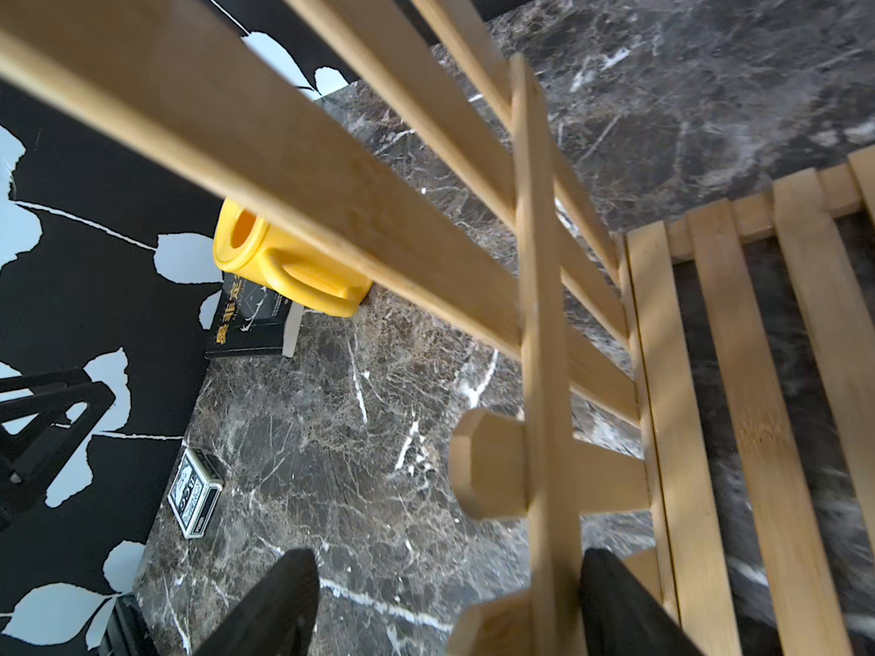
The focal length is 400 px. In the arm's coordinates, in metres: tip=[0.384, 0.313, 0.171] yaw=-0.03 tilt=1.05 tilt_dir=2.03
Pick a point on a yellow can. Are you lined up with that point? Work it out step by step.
Yellow can: at (258, 251)
Where the gripper would land if lowered vertically: (633, 544)
Gap right in the picture ≈ -0.216 m
Gap up in the picture ≈ 0.191 m
Picture right, in the arm's axes = (cos(yaw), sin(yaw)) = (cos(-0.03), sin(-0.03)) = (1.000, -0.030)
Picture up, in the arm's axes = (-sin(yaw), cos(yaw)) = (0.030, 1.000)
Move = gap right * picture right + gap up * picture up = -0.216 * (1.000, -0.030) + 0.191 * (0.030, 1.000) = (-0.210, 0.197) m
Goal = tip + move = (0.384, 0.313) + (-0.210, 0.197) = (0.174, 0.510) m
Length of the move = sqrt((-0.210)^2 + 0.197^2) = 0.288 m
Lined up (within 0.02 m)? 0.288 >= 0.02, so no
